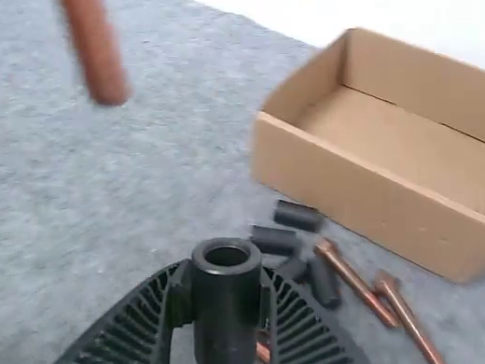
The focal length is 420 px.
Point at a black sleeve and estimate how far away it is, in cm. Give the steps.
Location: (226, 323)
Edges: (191, 307), (259, 307)
Span in pixels = 259 - 191 = 68 px
Physical span ≈ 2.0 cm
Distance = focal length × physical span / span in pixels = 420 × 2.0 / 68 = 12.4 cm
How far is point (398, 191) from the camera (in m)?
0.278
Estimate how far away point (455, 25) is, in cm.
43.4
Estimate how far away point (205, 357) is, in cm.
13.2
